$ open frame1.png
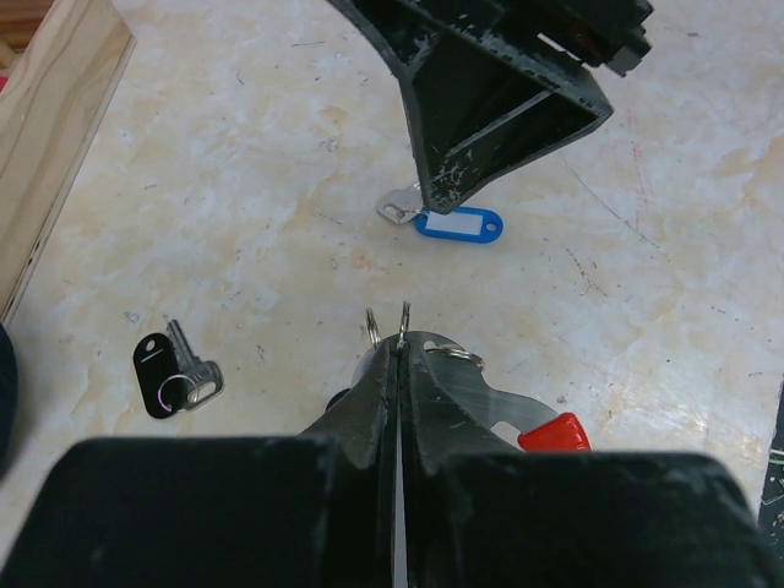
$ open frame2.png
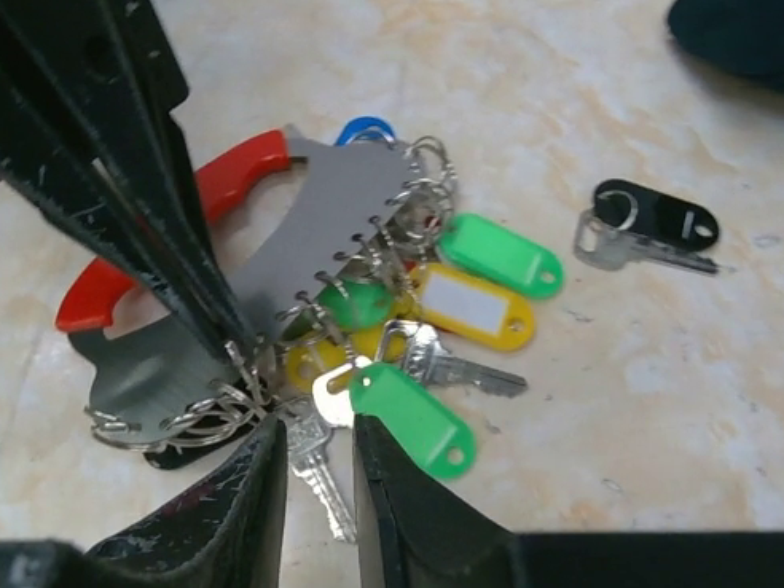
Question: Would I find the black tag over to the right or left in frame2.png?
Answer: Right

